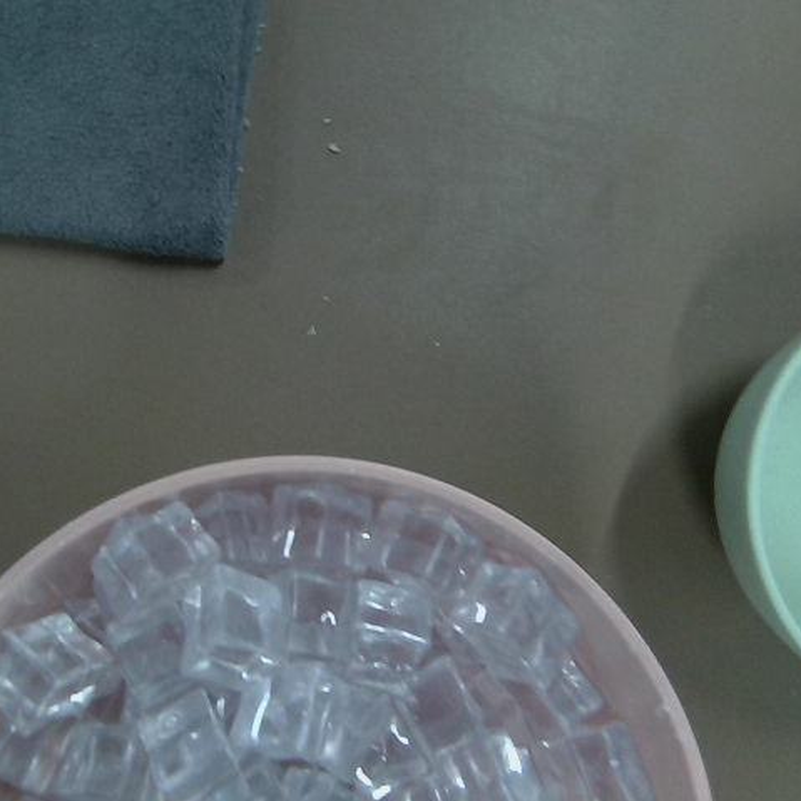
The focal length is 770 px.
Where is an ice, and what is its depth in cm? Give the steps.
Pixel: (49, 669)
Edges: (11, 629), (78, 714)
Size in the image = √((78 - 11)² + (714 - 629)²) = 108 px
True size ≈ 2.7 cm
Distance = focal length × true size / size in the image = 770 × 2.7 / 108 = 19.2 cm
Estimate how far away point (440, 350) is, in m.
0.287
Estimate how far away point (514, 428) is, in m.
0.287
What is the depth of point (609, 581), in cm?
28.6
